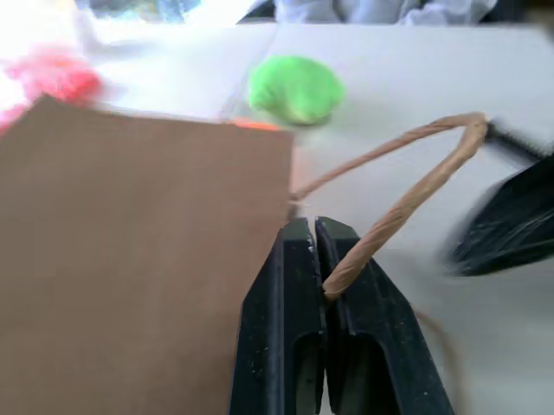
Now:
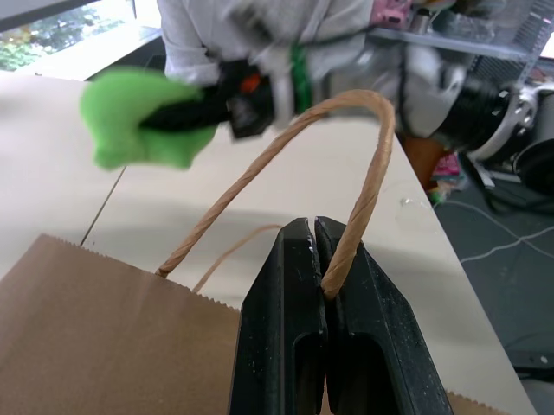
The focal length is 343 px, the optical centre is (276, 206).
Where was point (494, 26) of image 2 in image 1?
out of view
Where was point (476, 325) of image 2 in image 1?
out of view
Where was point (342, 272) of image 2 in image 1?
on the gripper
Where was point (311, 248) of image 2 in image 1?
on the gripper
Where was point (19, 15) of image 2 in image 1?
out of view
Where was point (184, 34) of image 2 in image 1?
out of view
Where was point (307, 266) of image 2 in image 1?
on the gripper
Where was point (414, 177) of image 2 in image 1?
out of view
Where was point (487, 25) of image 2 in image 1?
out of view
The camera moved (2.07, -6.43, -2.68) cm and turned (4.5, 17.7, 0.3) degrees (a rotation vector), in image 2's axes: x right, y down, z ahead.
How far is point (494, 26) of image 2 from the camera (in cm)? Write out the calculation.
In image 1: out of view, so can't triangulate
Estimated depth ≈ 128.8 cm
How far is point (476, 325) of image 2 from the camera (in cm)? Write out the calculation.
In image 1: out of view, so can't triangulate
Estimated depth ≈ 32.0 cm
